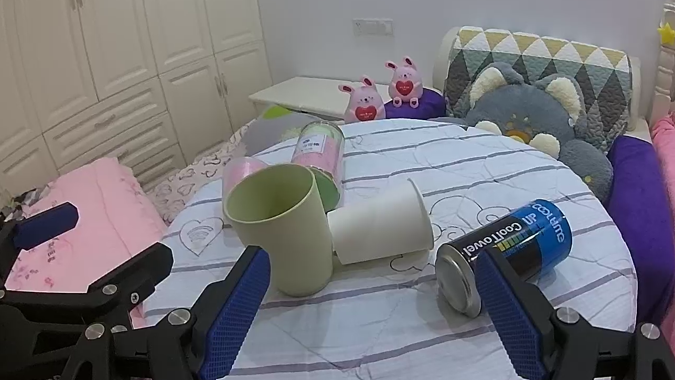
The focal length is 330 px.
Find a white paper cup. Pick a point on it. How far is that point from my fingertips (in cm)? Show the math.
Where the fingertips would meet: pixel (373, 256), depth ~ 12.9 cm
White paper cup: pixel (392, 223), depth ~ 28.3 cm
Forward = object depth - fingertip depth = 28.3 - 12.9 = 15.4 cm
Right of the fingertips ~ 1.8 cm
Down from the fingertips ~ 1.4 cm
Total distance = sqrt(forward**2 + right**2 + down**2) = sqrt(15.4**2 + 1.8**2 + 1.4**2) = 15.6 cm
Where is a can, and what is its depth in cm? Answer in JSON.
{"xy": [535, 235], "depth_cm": 23.4}
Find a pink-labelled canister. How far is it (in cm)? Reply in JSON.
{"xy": [319, 150], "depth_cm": 38.8}
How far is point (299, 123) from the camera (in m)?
1.328
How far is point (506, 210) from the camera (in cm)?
35.1
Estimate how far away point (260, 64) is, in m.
2.086
